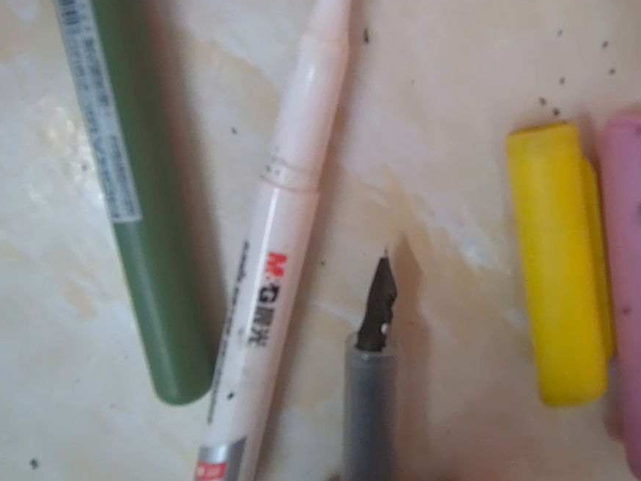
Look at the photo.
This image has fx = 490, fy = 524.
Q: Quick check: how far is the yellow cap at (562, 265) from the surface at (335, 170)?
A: 1.5 inches
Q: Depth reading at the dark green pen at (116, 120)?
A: 2.9 inches
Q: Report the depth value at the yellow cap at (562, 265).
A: 2.8 inches
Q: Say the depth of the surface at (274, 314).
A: 3.2 inches
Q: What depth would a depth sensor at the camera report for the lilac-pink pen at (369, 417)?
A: 3.2 inches
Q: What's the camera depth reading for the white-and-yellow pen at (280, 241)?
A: 3.1 inches
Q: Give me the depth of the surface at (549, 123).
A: 3.0 inches
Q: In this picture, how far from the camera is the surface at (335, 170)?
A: 3.2 inches
